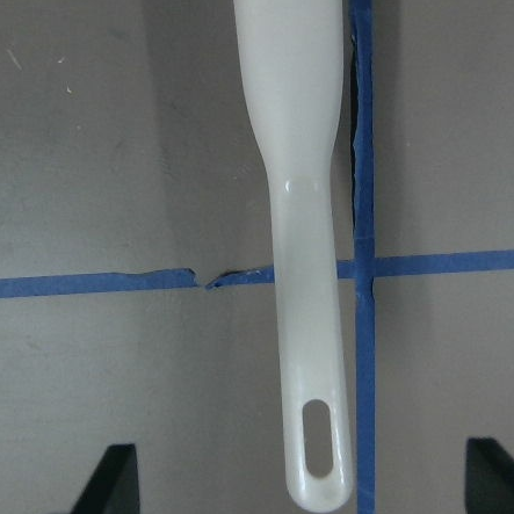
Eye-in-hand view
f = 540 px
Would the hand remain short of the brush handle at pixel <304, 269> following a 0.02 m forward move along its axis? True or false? True
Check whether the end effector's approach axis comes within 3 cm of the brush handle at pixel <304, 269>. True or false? False
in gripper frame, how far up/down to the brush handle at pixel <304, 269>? 0.051 m up
